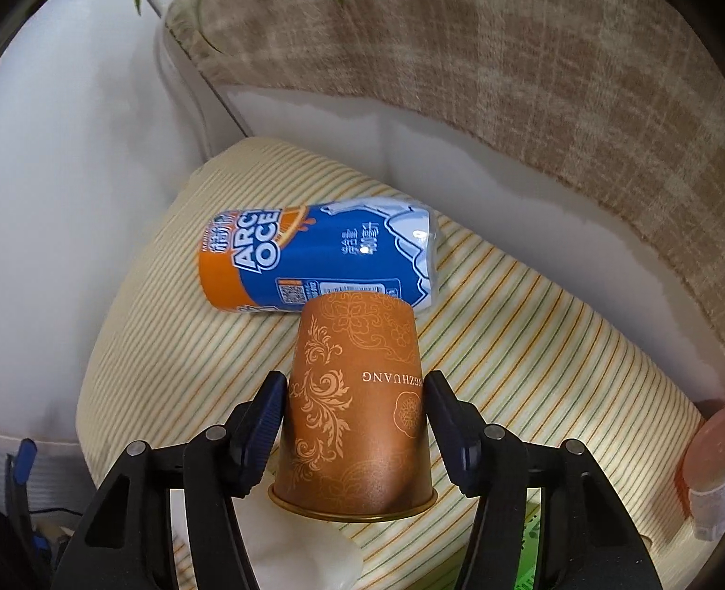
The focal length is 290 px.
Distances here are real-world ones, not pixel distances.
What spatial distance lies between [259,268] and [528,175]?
0.458 feet

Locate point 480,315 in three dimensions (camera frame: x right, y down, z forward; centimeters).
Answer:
(6.7, 1.1, 15.5)

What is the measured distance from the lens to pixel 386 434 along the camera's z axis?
86 millimetres

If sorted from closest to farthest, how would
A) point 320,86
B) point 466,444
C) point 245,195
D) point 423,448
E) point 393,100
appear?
point 466,444, point 423,448, point 393,100, point 320,86, point 245,195

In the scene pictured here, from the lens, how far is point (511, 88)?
0.274 feet

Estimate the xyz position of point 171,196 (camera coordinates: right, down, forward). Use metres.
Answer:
(-0.229, -0.121, 0.278)

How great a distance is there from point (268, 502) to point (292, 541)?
32 millimetres

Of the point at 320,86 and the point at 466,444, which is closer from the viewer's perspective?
the point at 466,444

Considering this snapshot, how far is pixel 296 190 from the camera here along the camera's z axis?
21.1 centimetres

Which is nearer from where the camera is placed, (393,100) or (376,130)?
(393,100)

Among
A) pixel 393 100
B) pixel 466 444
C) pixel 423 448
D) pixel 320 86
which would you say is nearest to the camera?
pixel 466 444

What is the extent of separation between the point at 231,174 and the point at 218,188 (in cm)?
1.9

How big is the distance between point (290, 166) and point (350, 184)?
60 millimetres

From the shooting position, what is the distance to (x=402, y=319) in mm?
111

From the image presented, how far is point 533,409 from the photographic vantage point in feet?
0.428

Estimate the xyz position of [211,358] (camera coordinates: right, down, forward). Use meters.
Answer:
(-0.105, 0.044, 0.178)

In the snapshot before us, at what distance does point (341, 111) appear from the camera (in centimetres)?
17.1

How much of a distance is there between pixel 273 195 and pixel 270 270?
119 mm

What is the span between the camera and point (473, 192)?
0.533ft

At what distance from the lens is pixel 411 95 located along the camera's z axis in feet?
0.403

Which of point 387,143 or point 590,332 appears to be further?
point 387,143

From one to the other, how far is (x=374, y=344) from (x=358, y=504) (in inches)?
2.18

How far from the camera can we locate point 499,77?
0.269 ft
